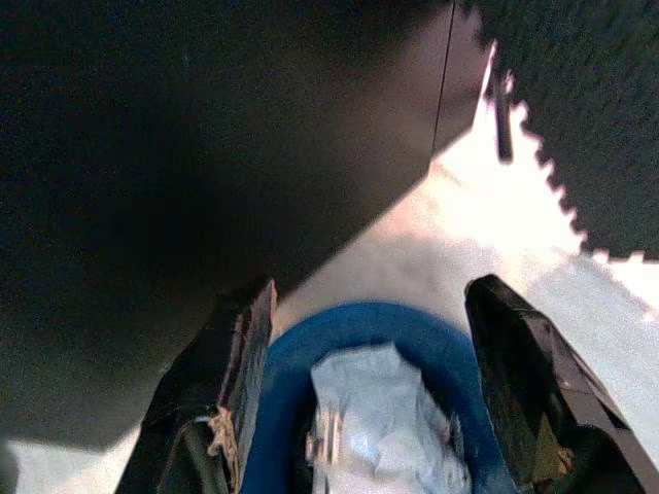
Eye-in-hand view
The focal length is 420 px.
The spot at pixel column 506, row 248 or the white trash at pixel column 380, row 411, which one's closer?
white trash at pixel column 380, row 411
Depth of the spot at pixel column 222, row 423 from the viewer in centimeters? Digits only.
6.6
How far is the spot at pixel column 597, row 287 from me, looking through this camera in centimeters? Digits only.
65.7
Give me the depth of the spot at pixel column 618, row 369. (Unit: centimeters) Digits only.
59.3
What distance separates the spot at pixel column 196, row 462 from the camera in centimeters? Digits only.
6.4
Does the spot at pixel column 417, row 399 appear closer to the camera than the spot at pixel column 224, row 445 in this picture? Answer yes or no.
no
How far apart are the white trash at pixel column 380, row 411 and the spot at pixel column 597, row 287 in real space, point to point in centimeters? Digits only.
42.3
